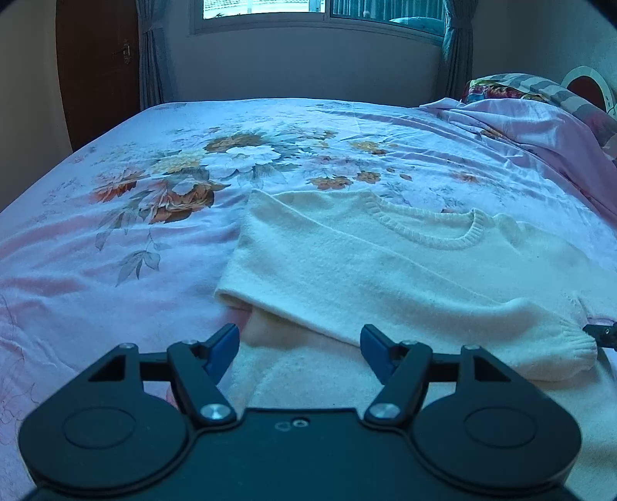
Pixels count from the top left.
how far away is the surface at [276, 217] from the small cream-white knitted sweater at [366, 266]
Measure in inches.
around 4.1 inches

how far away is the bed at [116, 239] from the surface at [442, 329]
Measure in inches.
around 14.0 inches

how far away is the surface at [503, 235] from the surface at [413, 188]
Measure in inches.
around 5.9 inches

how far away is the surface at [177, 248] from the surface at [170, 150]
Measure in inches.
around 14.2 inches

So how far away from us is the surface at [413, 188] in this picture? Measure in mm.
around 396 millimeters

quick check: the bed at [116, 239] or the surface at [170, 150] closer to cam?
the bed at [116, 239]

